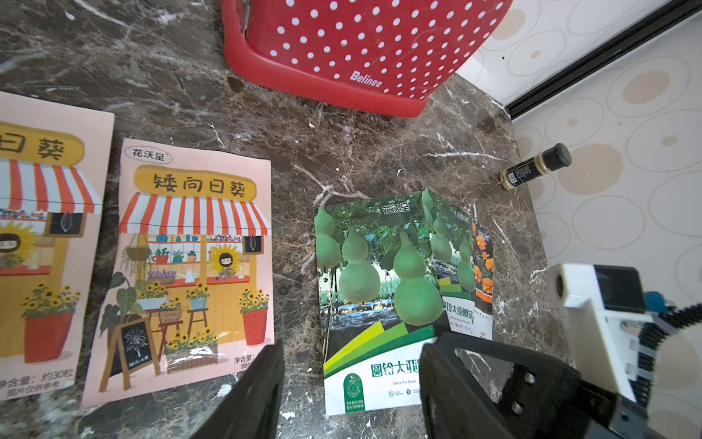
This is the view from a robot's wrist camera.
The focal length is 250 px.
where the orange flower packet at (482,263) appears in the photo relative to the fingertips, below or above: Above.
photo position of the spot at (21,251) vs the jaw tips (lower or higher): Higher.
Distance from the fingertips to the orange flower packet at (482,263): 36.8 centimeters.
